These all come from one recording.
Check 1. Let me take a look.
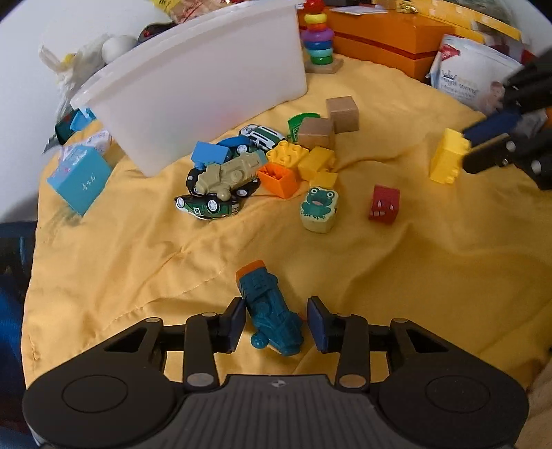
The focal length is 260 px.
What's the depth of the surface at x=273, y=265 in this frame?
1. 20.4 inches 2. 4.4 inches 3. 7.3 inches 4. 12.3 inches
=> 3. 7.3 inches
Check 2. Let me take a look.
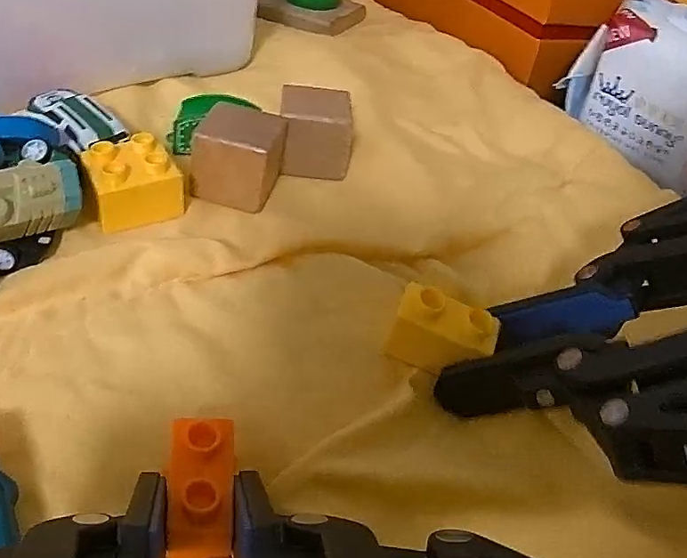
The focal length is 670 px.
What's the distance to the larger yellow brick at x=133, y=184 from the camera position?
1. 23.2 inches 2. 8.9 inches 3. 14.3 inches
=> 2. 8.9 inches
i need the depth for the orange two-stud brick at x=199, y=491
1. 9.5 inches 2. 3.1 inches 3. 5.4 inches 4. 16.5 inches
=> 3. 5.4 inches
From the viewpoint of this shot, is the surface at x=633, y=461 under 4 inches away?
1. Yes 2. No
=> 2. No
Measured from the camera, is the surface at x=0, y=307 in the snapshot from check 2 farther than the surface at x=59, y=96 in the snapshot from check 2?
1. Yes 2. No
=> 2. No
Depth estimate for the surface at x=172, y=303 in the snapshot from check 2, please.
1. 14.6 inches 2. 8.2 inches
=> 2. 8.2 inches
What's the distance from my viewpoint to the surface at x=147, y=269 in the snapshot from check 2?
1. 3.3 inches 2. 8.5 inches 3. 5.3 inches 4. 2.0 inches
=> 2. 8.5 inches
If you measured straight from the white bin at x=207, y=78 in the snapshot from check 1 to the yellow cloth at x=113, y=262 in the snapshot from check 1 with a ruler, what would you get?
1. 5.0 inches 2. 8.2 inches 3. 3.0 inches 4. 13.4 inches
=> 2. 8.2 inches
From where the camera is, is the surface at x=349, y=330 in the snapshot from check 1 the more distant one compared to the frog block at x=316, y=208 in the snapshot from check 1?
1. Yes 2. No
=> 2. No
